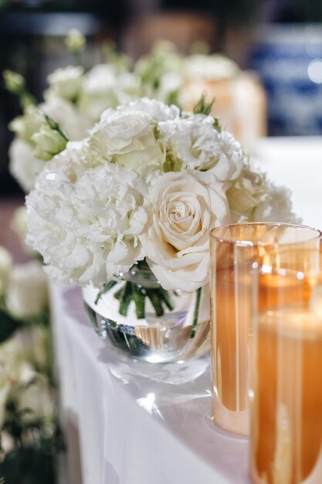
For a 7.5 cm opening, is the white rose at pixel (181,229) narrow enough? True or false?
True

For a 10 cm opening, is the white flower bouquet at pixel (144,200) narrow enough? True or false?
False

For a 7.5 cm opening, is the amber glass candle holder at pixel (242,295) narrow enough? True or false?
True

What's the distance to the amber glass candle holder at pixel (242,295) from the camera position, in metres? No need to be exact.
Roughly 0.61 m

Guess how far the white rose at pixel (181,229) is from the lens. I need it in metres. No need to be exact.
Roughly 0.65 m

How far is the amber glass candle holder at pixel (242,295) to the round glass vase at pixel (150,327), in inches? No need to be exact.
Roughly 5 in

